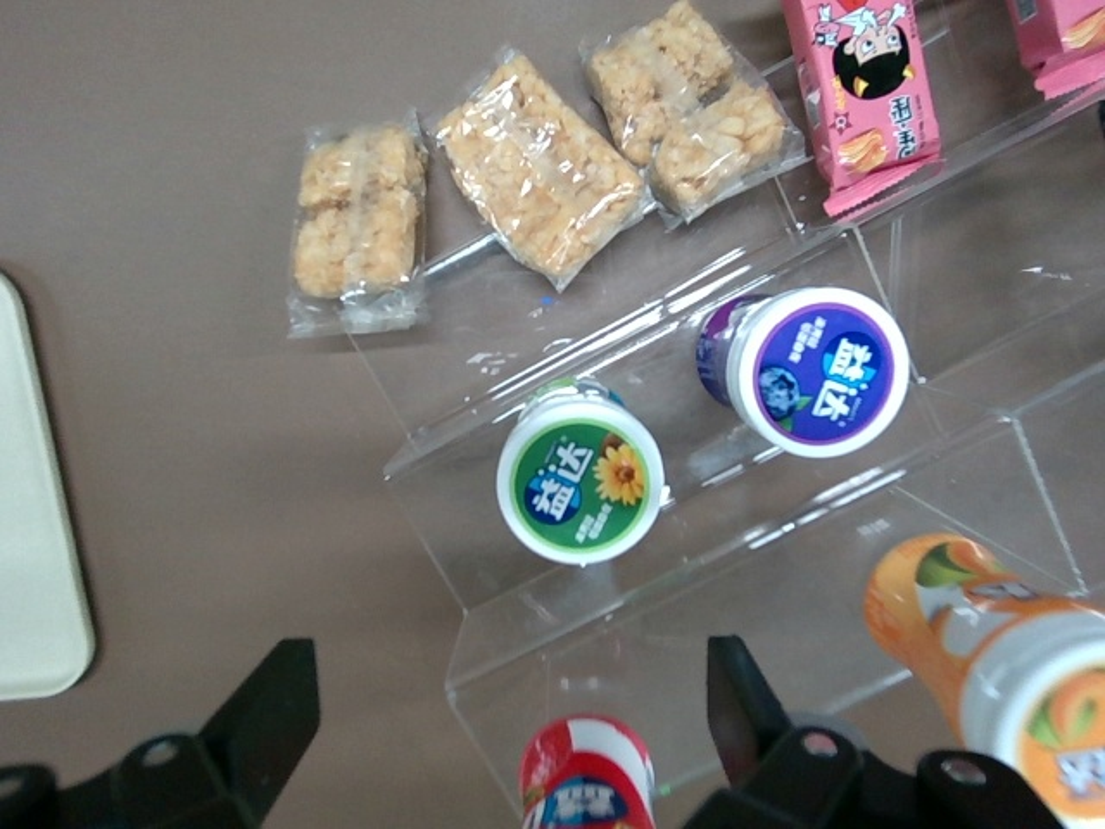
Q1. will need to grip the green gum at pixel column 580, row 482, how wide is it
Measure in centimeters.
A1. 5.6cm

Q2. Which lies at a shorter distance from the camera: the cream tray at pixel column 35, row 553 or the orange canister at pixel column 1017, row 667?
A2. the orange canister

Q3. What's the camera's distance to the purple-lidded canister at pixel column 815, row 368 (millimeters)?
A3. 209mm

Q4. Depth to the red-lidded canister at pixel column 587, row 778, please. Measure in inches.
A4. 8.6in

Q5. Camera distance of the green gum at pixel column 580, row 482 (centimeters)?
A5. 21.6cm

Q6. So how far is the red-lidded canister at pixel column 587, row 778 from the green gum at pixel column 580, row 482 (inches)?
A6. 3.9in

